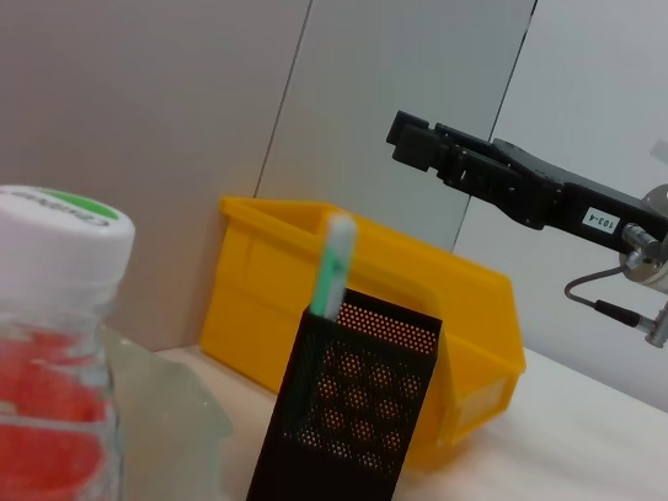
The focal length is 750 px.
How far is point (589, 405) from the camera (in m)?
0.743
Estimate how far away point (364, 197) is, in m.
0.722
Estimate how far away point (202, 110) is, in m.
0.503
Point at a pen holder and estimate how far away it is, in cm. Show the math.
Position in the image: (359, 371)
Edges: (281, 389), (412, 429)
Apparent span = sqrt((412 - 281)**2 + (429 - 389)**2) = 137 px
Actual span ~ 6.9 cm
Depth = focal length * actual span / apparent span = 750 * 6.9 / 137 = 37.8 cm
